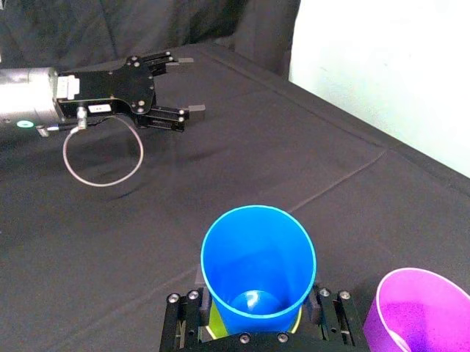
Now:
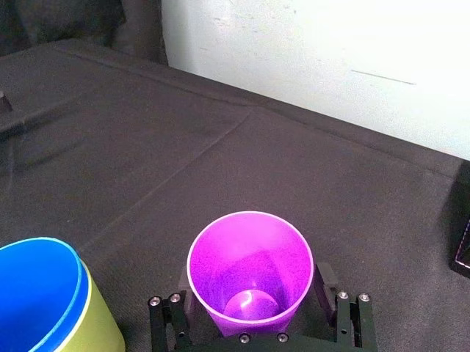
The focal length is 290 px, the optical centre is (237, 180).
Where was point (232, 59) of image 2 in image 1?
[351, 84]
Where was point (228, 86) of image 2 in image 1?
[360, 120]
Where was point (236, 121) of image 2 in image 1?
[368, 159]
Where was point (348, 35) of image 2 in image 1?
out of view
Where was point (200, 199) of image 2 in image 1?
[335, 229]
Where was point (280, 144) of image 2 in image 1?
[413, 194]
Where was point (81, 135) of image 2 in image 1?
[227, 140]
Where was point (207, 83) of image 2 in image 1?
[339, 113]
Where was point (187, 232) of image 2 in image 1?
[324, 257]
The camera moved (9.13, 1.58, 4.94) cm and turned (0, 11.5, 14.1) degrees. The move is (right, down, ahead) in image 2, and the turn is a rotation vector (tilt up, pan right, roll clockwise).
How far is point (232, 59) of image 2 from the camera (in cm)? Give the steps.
In image 1: (351, 84)
Lens distortion: small
With the camera's turn undone = (351, 84) rotated by (0, -11.5, -14.1) degrees = (264, 72)
Shift in x = 264 − 232 = 32 px
Pixels from centre = 264 − 237 = 27 px
Depth = (focal length × move right − pixels from centre × move ahead) ÷ shift = (290 × 9.13 − 27 × 4.94) ÷ 32 = (2647.7 − 133.38) ÷ 32 = 2514.32 ÷ 32 = 78.6 cm
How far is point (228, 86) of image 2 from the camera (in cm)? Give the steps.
In image 1: (360, 120)
Lens distortion: small
With the camera's turn undone = (360, 120) rotated by (0, -11.5, -14.1) degrees = (280, 104)
Shift in x = 280 − 228 = 52 px
Pixels from centre = 280 − 237 = 43 px
Depth = (focal length × move right − pixels from centre × move ahead) ÷ shift = (290 × 9.13 − 43 × 4.94) ÷ 52 = (2647.7 − 212.42) ÷ 52 = 2435.28 ÷ 52 = 46.8 cm
